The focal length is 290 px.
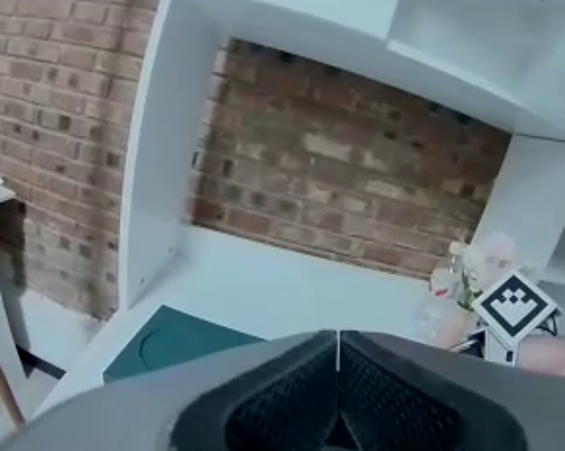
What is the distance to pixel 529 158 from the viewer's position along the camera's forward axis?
473 millimetres

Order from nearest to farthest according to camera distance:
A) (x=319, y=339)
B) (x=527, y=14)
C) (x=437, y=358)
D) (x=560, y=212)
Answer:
1. (x=437, y=358)
2. (x=319, y=339)
3. (x=560, y=212)
4. (x=527, y=14)

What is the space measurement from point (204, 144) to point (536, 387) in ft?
2.359

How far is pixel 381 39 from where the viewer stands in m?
0.296

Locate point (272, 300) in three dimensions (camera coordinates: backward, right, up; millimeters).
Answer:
(-640, -23, -162)

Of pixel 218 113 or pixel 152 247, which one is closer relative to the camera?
pixel 152 247

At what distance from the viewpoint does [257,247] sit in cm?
69.4

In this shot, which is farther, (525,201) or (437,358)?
(525,201)

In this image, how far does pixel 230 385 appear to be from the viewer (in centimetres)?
7.6

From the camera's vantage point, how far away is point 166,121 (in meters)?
0.445

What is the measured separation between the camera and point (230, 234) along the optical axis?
2.516 ft

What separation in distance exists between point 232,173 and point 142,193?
0.935 ft

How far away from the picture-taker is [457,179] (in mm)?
665

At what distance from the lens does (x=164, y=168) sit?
19.63 inches

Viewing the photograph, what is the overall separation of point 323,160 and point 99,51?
2.060 ft

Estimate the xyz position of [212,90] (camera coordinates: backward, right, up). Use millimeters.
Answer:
(-637, -169, 307)

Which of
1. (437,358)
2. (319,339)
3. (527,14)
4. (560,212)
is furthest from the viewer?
(527,14)

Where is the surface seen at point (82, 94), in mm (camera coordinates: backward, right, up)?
(-661, -529, 319)

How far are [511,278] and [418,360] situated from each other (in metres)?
0.269

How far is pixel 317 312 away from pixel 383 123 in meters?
0.457

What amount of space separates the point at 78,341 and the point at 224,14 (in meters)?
1.099

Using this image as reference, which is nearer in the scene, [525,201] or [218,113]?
[525,201]

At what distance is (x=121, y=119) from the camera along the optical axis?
0.678 metres
